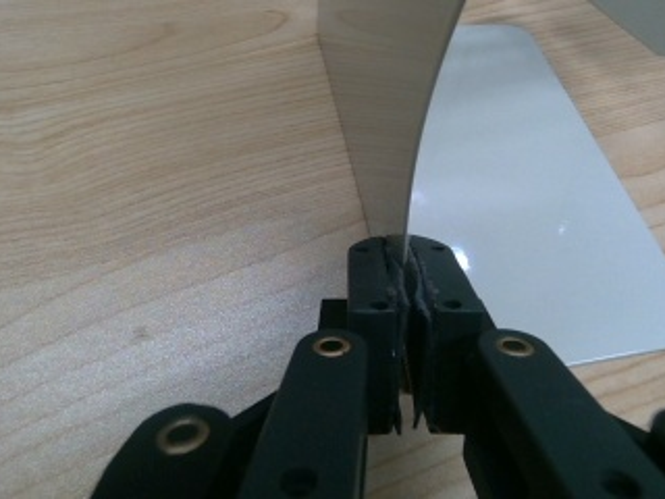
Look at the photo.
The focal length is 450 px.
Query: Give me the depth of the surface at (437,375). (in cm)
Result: 7
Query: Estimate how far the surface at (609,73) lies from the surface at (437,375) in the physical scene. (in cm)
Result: 16
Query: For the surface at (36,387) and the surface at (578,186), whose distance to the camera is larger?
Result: surface at (578,186)
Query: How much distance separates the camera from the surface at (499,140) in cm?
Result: 15
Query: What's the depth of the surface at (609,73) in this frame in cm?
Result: 17
